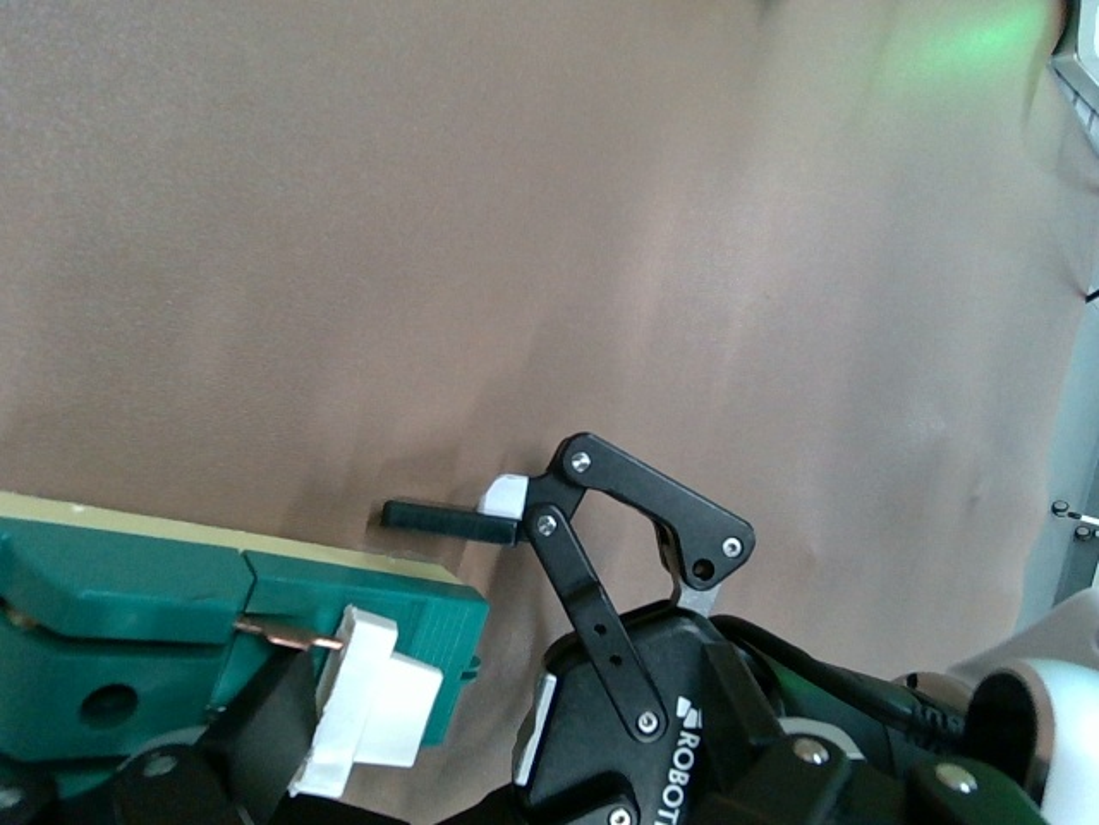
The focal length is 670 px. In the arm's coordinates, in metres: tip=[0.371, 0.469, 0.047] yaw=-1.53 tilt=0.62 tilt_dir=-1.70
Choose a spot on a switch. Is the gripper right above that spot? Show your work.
Switch: at (157, 628)
Where the gripper would land: (467, 621)
Offset right in the picture ≈ -0.072 m
Offset up in the picture ≈ 0.029 m
Picture right, in the arm's axes = (cos(yaw), sin(yaw)) = (cos(-1.53), sin(-1.53)) = (0.041, -0.999)
Picture up, in the arm's axes = (-sin(yaw), cos(yaw)) = (0.999, 0.041)
Move = offset right × picture right + offset up × picture up = -0.072 × (0.041, -0.999) + 0.029 × (0.999, 0.041) = (0.026, 0.073) m
New position = tip + move = (0.371, 0.469) + (0.026, 0.073) = (0.397, 0.542) m
Length of the move = √(0.026² + 0.073²) = 0.077 m
Lined up (within 0.02 m)? 0.077 ≥ 0.02, so no
